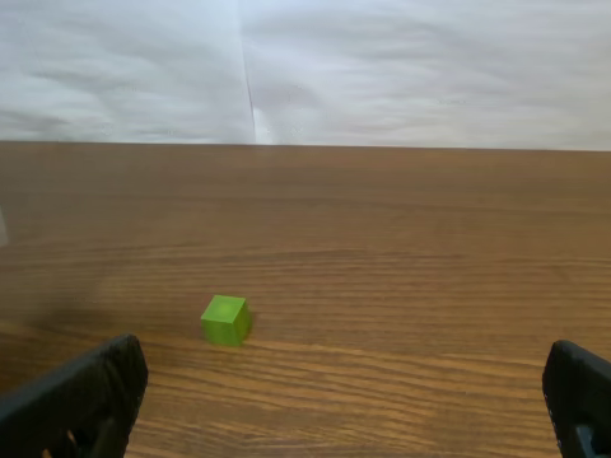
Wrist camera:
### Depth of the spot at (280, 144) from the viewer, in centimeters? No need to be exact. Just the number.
66

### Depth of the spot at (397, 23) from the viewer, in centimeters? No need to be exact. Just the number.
53

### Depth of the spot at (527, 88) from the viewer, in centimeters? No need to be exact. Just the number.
54

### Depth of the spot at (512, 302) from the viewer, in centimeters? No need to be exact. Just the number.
34

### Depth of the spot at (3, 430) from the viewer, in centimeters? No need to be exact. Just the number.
7

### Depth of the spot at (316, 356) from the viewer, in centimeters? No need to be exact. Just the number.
31

